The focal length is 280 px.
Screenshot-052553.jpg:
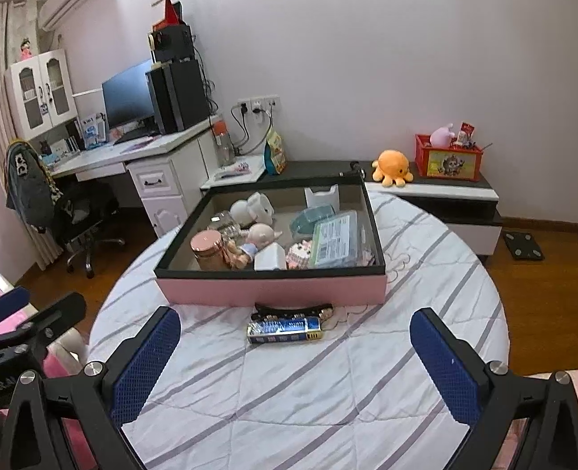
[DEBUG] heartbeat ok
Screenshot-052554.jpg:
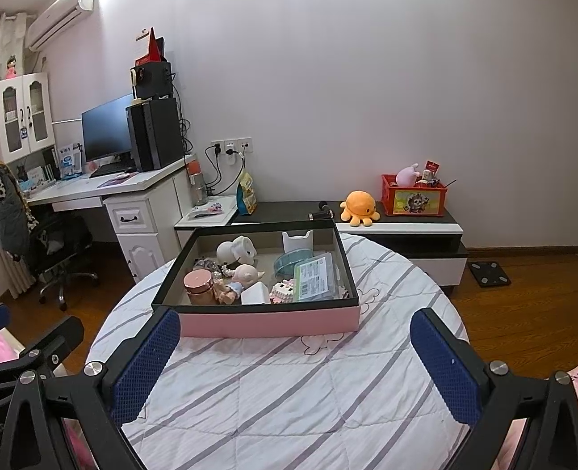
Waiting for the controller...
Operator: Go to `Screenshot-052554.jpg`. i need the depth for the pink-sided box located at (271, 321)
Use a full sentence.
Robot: The pink-sided box located at (271, 321) appears at a camera distance of 13.3 inches.
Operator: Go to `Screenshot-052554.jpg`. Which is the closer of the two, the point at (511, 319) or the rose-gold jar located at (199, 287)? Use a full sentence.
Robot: Between the point at (511, 319) and the rose-gold jar located at (199, 287), the one that comes first in depth is the rose-gold jar located at (199, 287).
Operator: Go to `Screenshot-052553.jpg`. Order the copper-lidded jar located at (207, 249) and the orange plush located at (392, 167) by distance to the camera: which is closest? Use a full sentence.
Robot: Of the orange plush located at (392, 167) and the copper-lidded jar located at (207, 249), the one nearer the lens is the copper-lidded jar.
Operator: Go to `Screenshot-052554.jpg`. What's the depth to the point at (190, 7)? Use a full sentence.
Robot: The range from the camera to the point at (190, 7) is 44.6 inches.
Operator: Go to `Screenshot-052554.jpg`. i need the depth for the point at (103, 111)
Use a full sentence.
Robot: The point at (103, 111) sits 52.6 inches from the camera.
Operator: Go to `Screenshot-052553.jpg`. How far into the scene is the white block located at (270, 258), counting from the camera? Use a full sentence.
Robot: Looking through the camera, the white block located at (270, 258) is about 13.5 inches away.
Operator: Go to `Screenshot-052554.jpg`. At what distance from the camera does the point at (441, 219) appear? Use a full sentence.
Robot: The distance from the camera to the point at (441, 219) is 50.3 inches.
